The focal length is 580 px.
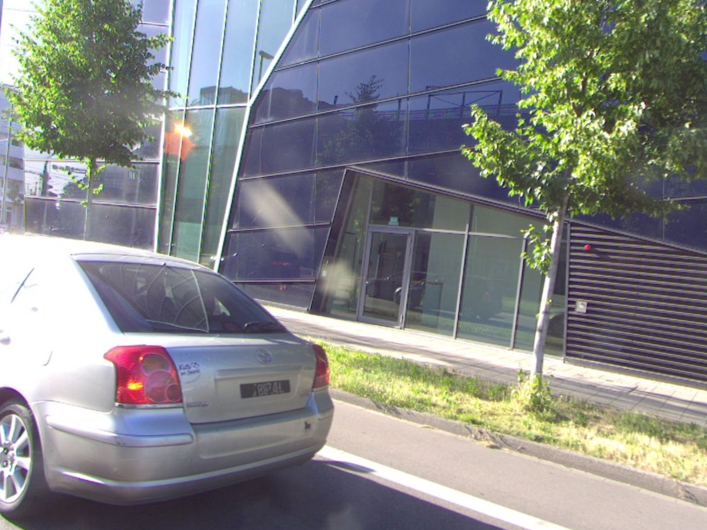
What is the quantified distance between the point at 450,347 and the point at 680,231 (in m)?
4.69

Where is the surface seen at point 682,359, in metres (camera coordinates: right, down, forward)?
(5.72, 1.58, 9.67)

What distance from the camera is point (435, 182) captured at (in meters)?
12.8

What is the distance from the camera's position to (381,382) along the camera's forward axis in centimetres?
767

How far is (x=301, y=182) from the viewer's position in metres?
15.2

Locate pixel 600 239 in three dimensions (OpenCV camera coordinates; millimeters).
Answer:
(4665, -470, 10720)

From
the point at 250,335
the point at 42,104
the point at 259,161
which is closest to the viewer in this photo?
the point at 250,335

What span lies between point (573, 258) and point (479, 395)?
15.4 ft

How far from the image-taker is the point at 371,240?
562 inches

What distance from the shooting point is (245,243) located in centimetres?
1630

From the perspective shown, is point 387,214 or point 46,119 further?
point 387,214

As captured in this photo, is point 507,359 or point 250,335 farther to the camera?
point 507,359

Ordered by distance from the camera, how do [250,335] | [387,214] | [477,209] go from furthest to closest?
[387,214] → [477,209] → [250,335]

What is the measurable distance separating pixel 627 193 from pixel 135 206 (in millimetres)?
16148

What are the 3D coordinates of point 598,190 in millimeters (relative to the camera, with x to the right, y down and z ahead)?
(2926, -850, 6770)

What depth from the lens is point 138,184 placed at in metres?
19.3

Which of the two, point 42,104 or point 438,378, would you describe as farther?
point 42,104

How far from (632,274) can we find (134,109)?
1026cm

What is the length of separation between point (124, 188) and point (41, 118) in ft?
26.7

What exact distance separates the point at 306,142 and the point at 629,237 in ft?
27.2

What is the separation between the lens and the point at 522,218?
12.1 meters

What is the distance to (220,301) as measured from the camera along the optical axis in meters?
4.06

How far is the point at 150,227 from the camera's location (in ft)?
61.5
